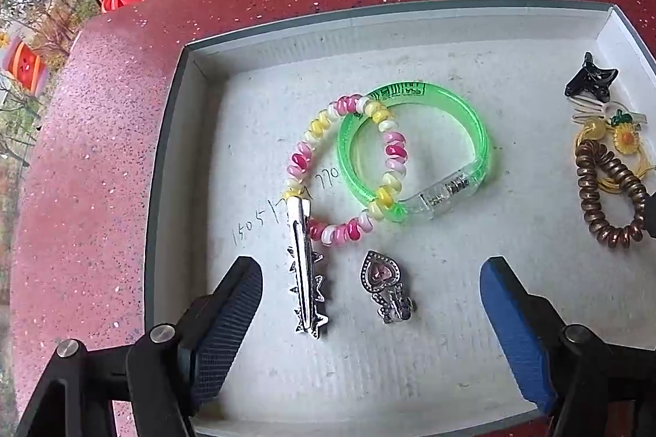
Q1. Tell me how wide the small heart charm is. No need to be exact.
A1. 16 mm

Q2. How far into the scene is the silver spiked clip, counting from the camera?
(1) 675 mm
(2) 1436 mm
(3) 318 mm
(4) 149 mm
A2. (4) 149 mm

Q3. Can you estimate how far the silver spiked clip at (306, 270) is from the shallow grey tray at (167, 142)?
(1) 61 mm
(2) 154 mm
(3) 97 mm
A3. (3) 97 mm

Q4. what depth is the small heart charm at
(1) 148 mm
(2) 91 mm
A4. (1) 148 mm

